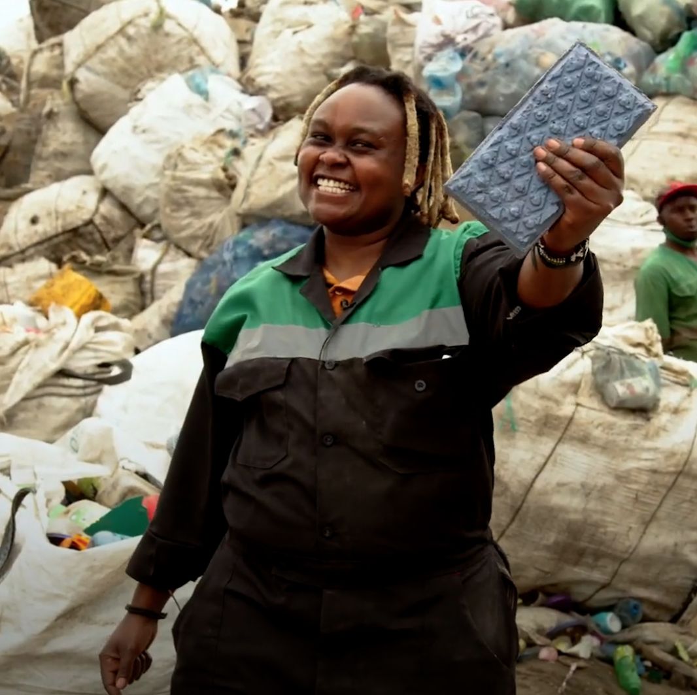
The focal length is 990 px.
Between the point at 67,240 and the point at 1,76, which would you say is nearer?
the point at 67,240

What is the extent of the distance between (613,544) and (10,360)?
71.1 inches

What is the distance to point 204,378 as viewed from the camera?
143 cm

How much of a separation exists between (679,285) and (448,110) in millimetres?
1217

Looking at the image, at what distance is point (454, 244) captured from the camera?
126 cm

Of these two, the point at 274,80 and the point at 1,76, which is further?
the point at 1,76

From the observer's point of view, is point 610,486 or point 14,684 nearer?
point 14,684

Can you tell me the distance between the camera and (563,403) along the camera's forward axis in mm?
2525

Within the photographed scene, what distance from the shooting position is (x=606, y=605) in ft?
8.73

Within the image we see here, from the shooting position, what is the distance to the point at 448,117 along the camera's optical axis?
378 centimetres

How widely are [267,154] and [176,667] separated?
2.79 meters

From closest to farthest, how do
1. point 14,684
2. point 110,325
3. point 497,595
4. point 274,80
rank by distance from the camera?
1. point 497,595
2. point 14,684
3. point 110,325
4. point 274,80

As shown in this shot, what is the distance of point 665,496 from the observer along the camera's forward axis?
8.15 feet

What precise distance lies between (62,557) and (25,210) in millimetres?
3122

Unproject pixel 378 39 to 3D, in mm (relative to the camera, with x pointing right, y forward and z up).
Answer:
(134, 4348, 1360)

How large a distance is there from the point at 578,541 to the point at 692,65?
2.04 m

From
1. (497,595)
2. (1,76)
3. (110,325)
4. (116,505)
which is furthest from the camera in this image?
(1,76)

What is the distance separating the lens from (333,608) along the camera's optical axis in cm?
118

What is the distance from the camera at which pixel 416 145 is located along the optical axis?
4.24 ft

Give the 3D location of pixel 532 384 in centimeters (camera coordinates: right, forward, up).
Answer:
(47, 254, -10)

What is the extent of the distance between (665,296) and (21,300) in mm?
2658

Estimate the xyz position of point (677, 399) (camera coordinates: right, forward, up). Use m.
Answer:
(0.84, 2.53, -0.13)

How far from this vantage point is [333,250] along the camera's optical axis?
1354mm
